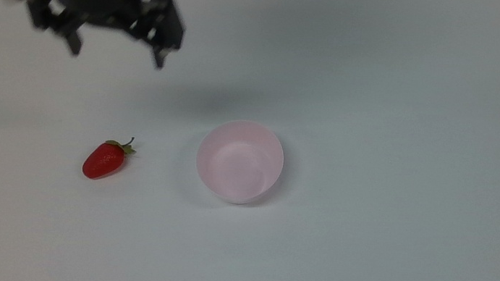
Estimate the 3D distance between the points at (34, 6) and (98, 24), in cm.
6.1
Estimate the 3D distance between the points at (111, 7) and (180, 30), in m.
0.092
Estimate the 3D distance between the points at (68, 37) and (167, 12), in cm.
12.7
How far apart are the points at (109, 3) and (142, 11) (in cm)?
4.9
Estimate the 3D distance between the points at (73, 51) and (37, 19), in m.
0.058
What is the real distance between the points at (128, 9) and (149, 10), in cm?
2.0
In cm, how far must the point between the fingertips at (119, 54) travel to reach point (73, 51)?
4.8
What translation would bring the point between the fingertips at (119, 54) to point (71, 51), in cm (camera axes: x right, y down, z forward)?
-4.7, -0.1, -1.4
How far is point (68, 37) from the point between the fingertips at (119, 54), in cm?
5.8
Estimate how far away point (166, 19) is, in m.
0.630
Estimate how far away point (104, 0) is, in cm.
58.4
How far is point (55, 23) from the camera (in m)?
0.670
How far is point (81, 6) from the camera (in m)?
0.587
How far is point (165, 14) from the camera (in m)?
0.626
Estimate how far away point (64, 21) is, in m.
0.657
